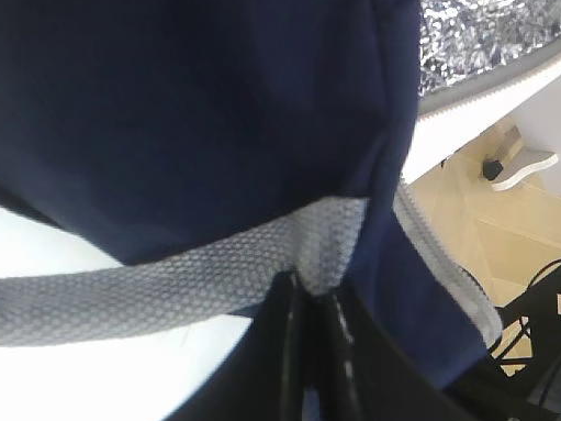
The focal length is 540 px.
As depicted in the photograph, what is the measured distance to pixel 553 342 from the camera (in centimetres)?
55.5

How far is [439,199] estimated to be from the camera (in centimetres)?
136.2

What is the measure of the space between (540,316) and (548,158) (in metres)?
0.872

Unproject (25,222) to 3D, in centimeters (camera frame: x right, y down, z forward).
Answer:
(-10.8, 0.5, 23.8)

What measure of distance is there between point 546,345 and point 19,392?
50.0cm

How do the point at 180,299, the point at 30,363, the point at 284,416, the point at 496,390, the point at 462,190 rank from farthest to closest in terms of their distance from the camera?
1. the point at 462,190
2. the point at 496,390
3. the point at 30,363
4. the point at 180,299
5. the point at 284,416

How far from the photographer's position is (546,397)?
0.543m

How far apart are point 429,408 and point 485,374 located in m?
0.571

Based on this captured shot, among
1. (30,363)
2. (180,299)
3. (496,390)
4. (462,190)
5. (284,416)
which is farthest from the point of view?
(462,190)

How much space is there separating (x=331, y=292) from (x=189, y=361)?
20.0 centimetres

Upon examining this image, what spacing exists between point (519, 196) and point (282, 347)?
1.559 meters

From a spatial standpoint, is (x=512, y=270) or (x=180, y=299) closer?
(x=180, y=299)

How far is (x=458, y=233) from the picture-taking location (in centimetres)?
141.9

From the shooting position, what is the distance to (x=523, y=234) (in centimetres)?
153.4

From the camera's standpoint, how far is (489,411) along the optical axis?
54.2 cm

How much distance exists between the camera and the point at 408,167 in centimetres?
33.2

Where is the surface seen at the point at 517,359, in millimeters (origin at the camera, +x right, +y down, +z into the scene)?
(253, 159, 584)

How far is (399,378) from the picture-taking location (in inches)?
3.10

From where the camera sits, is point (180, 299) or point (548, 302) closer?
point (180, 299)

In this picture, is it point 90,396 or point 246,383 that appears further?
point 90,396

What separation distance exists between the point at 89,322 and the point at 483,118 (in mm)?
308

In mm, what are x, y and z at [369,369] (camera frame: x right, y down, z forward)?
(13, 23, 81)

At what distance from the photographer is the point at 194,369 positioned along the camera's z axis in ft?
0.951
